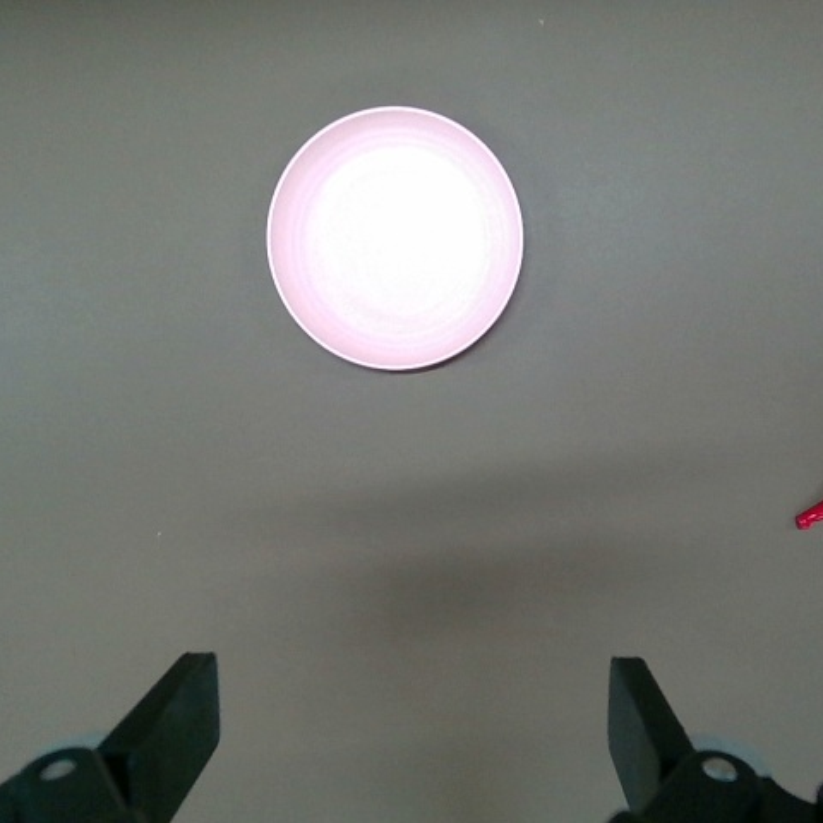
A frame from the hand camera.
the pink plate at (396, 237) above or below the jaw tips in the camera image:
above
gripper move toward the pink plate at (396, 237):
left 38 mm, up 173 mm and forward 375 mm
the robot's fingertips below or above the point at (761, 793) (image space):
above
